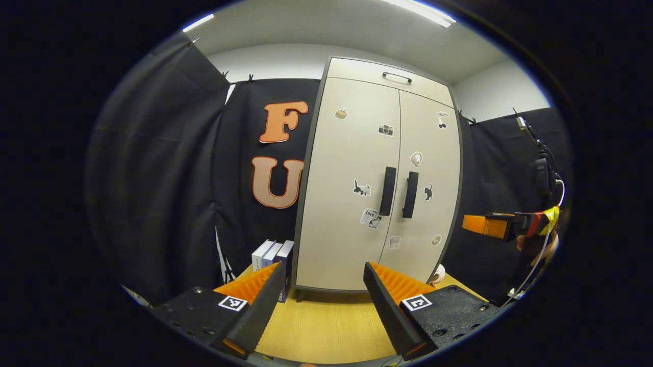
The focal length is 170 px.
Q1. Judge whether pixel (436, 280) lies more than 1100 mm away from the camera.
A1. no

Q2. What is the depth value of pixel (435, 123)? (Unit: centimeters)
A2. 43.5 cm

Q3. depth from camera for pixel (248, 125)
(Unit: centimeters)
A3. 88.3 cm

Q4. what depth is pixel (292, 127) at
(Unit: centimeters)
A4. 89.0 cm

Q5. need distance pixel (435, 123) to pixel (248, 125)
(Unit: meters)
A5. 0.996 m

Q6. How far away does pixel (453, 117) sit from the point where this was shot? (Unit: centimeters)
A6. 42.9 cm

